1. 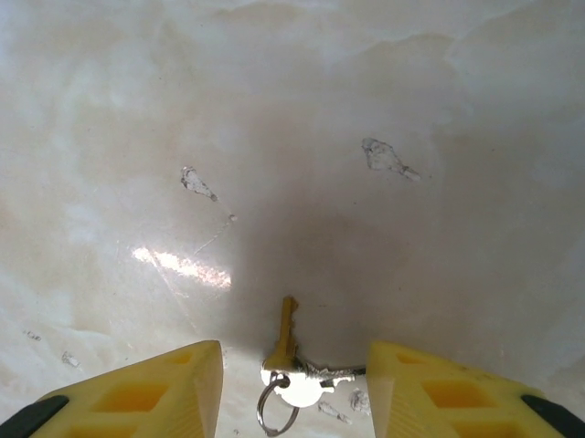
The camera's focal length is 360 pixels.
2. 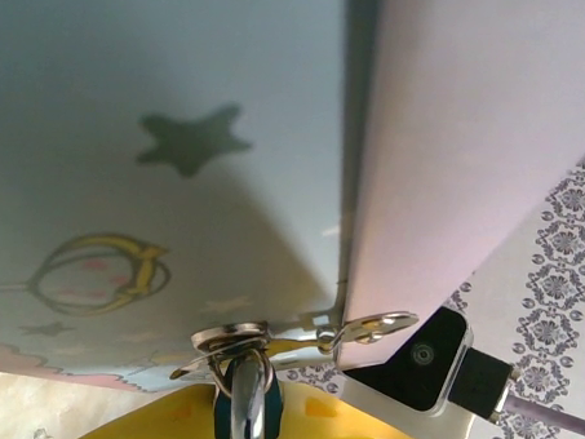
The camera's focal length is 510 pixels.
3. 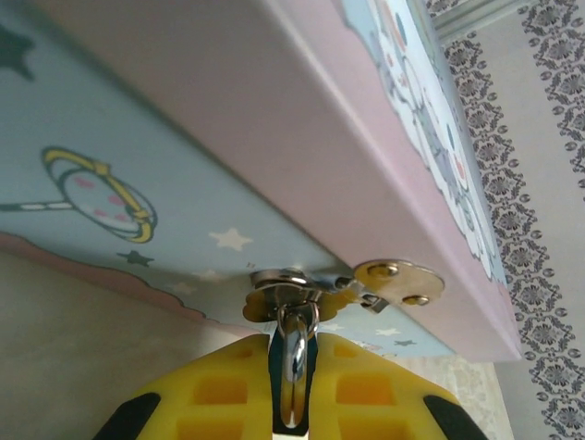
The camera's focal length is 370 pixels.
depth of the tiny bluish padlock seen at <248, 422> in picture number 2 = 6.3 centimetres.
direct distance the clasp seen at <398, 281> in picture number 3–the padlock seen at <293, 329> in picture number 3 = 2.2 centimetres.
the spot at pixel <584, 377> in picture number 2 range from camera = 65.4 centimetres.
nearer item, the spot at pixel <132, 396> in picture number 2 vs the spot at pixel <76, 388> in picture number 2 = The spot at pixel <76, 388> in picture number 2.
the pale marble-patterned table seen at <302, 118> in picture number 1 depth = 9.3 centimetres.
